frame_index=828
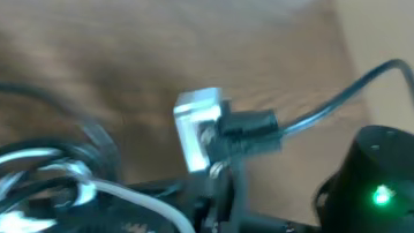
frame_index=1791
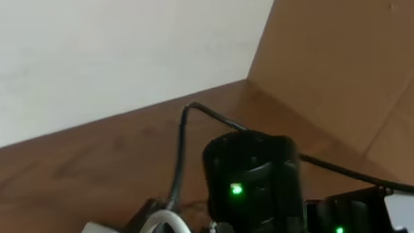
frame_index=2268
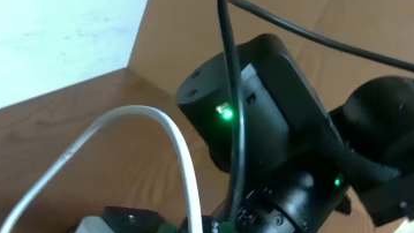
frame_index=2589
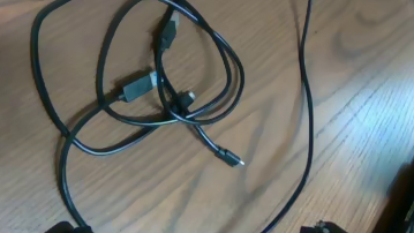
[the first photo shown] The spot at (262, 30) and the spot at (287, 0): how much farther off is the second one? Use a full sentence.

With the spot at (262, 30) set to zero depth, the spot at (287, 0) sits at 10 centimeters.

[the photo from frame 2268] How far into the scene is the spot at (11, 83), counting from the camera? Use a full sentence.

The scene depth at the spot at (11, 83) is 70 centimeters.

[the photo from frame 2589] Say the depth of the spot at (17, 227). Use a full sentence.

The spot at (17, 227) sits 24 centimeters from the camera.

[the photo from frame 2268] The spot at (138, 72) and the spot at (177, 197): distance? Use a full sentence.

Between the spot at (138, 72) and the spot at (177, 197), the distance is 48 centimeters.

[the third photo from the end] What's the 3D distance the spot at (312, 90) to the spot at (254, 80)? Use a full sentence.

The real-world distance between the spot at (312, 90) and the spot at (254, 80) is approximately 20 centimeters.

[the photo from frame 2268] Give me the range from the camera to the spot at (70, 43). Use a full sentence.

In camera coordinates, the spot at (70, 43) has a depth of 79 centimeters.

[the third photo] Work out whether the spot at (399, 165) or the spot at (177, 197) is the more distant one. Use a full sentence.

Given the spot at (399, 165) and the spot at (177, 197), the farther one from the lens is the spot at (177, 197).

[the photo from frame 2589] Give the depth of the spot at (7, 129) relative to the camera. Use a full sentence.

The spot at (7, 129) lies at roughly 25 centimeters from the camera.

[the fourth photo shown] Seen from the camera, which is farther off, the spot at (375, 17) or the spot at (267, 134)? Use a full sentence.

As for the spot at (375, 17) and the spot at (267, 134), the farther away is the spot at (375, 17).

